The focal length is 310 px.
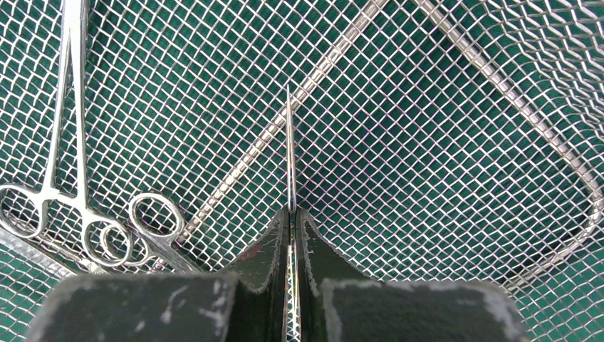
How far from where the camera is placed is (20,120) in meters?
0.138

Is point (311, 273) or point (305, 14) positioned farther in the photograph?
point (305, 14)

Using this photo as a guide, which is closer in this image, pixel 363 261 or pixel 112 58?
pixel 112 58

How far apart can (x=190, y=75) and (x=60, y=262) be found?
0.434ft

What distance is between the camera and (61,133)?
138mm

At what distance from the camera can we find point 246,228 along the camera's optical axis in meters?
0.156

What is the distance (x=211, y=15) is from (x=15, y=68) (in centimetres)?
9.0

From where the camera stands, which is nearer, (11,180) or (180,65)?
(180,65)

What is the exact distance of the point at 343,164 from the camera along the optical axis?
5.53 inches

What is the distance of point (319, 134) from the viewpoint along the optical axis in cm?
13.5

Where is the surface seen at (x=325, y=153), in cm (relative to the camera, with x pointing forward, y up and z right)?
(13.8, 0.9, 1.0)

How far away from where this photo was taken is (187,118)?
0.135 metres

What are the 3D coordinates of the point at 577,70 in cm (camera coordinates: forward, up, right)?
(11.9, 4.0, 10.7)

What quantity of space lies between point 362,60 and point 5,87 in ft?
0.503

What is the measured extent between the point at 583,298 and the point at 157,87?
0.722ft

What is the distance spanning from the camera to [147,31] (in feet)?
0.397

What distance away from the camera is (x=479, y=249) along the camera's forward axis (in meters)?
0.156
